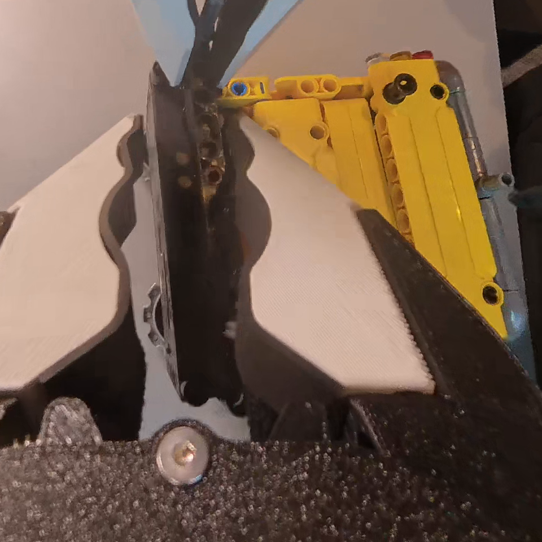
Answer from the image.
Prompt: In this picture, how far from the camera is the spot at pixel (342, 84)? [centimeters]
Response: about 15.2 cm

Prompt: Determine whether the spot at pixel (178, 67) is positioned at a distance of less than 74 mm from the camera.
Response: no

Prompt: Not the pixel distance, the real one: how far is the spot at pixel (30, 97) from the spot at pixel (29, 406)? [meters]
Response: about 0.208 m

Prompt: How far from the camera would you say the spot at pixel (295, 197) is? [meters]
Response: about 0.101 m

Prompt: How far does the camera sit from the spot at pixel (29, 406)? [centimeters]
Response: about 6.4 cm

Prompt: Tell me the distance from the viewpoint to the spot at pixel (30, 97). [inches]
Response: about 8.4 in

